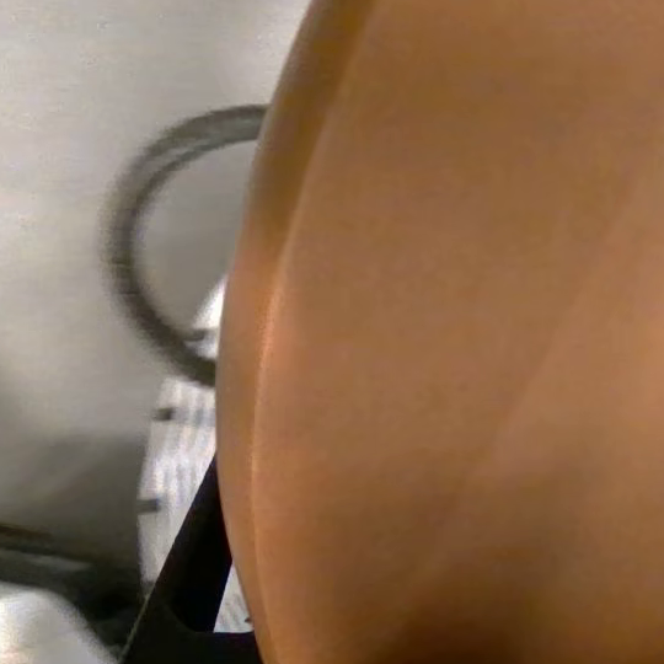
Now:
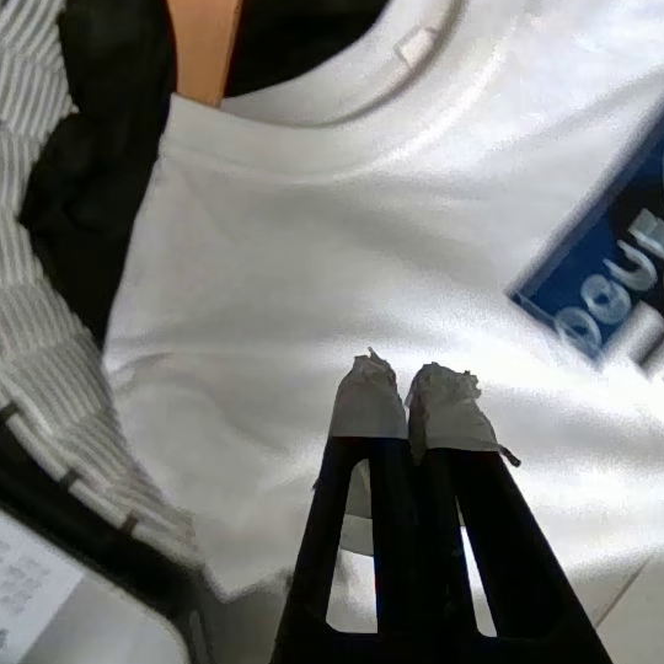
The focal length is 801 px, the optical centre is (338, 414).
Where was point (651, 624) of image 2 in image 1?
out of view
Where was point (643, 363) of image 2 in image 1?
out of view
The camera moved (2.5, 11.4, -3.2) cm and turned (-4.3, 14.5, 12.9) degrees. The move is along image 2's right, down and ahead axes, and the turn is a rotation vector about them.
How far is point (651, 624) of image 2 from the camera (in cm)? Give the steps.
Same point in image 1: out of view, so can't triangulate
Estimated depth: about 76.1 cm
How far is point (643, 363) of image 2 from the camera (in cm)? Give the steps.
Same point in image 1: out of view, so can't triangulate
Estimated depth: about 31.0 cm
